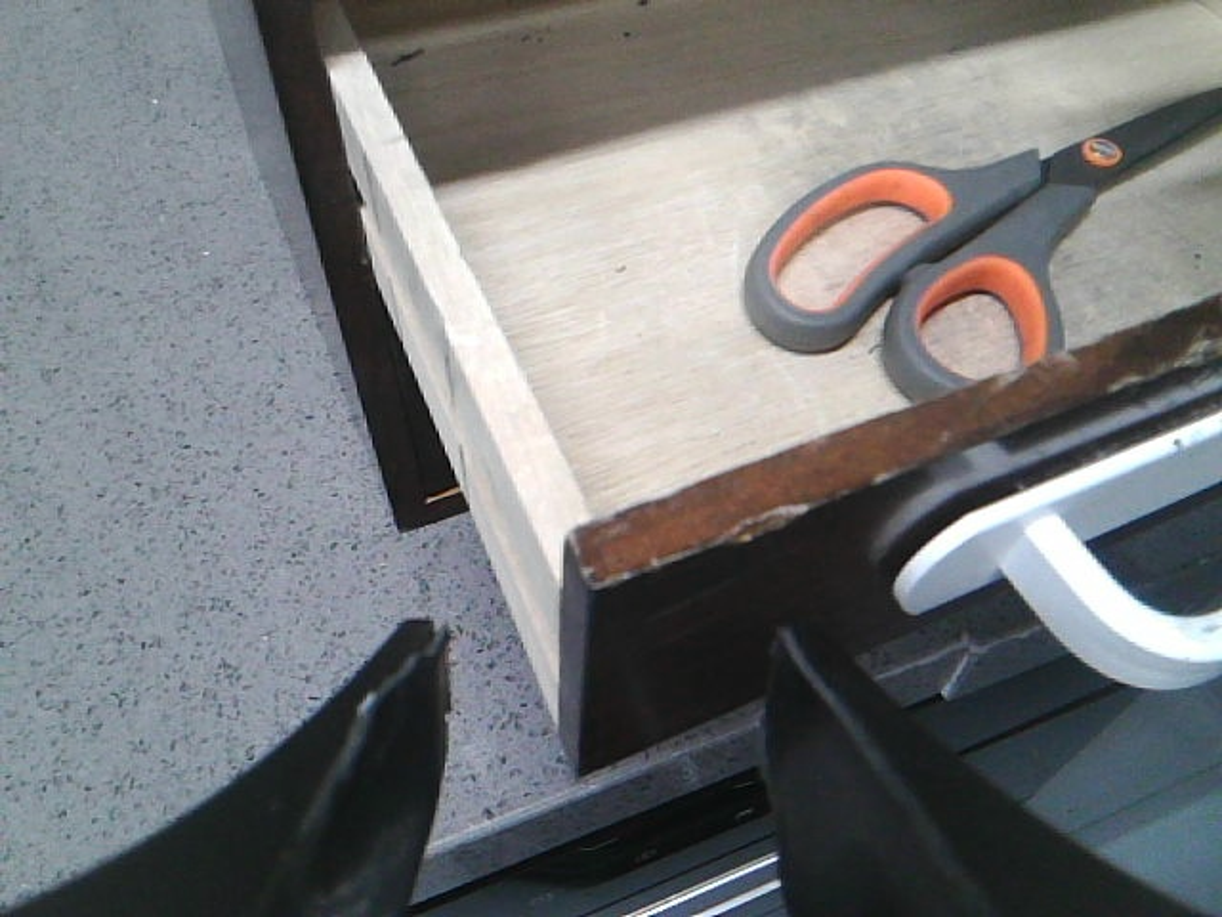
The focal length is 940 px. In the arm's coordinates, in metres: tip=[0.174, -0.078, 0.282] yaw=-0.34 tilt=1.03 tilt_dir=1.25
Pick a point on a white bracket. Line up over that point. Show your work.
White bracket: at (1089, 574)
Going straight down, the gripper lands: below the image
Offset right in the image ≈ 0.076 m
Offset up in the image ≈ 0.030 m
Image right, in the arm's axes = (cos(yaw), sin(yaw)) = (cos(-0.34), sin(-0.34)) = (0.943, -0.333)
Image up, in the arm's axes = (-sin(yaw), cos(yaw)) = (0.333, 0.943)
Move = offset right · image right + offset up · image up = 0.076 · (0.943, -0.333) + 0.030 · (0.333, 0.943) = (0.082, 0.003) m
New position = tip + move = (0.174, -0.078) + (0.082, 0.003) = (0.256, -0.075) m
Distance to move = √(0.082² + 0.003²) = 0.082 m
Already lined up (within 0.02 m)? 0.082 ≥ 0.02, so no
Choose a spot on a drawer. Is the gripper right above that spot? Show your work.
Drawer: at (802, 486)
Going straight down, the gripper lands: below the image
Offset right in the image ≈ 0.025 m
Offset up in the image ≈ 0.026 m
Image right, in the arm's axes = (cos(yaw), sin(yaw)) = (cos(-0.34), sin(-0.34)) = (0.943, -0.333)
Image up, in the arm's axes = (-sin(yaw), cos(yaw)) = (0.333, 0.943)
Move = offset right · image right + offset up · image up = 0.025 · (0.943, -0.333) + 0.026 · (0.333, 0.943) = (0.032, 0.016) m
New position = tip + move = (0.174, -0.078) + (0.032, 0.016) = (0.206, -0.062) m
Distance to move = √(0.032² + 0.016²) = 0.036 m
Lined up (within 0.02 m)? 0.036 ≥ 0.02, so no
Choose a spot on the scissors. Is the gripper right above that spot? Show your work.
Scissors: at (936, 251)
Going straight down, the gripper lands: below the image
Offset right in the image ≈ 0.084 m
Offset up in the image ≈ 0.145 m
Image right, in the arm's axes = (cos(yaw), sin(yaw)) = (cos(-0.34), sin(-0.34)) = (0.943, -0.333)
Image up, in the arm's axes = (-sin(yaw), cos(yaw)) = (0.333, 0.943)
Move = offset right · image right + offset up · image up = 0.084 · (0.943, -0.333) + 0.145 · (0.333, 0.943) = (0.127, 0.109) m
New position = tip + move = (0.174, -0.078) + (0.127, 0.109) = (0.301, 0.031) m
Distance to move = √(0.127² + 0.109²) = 0.167 m
Lined up (within 0.02 m)? 0.167 ≥ 0.02, so no
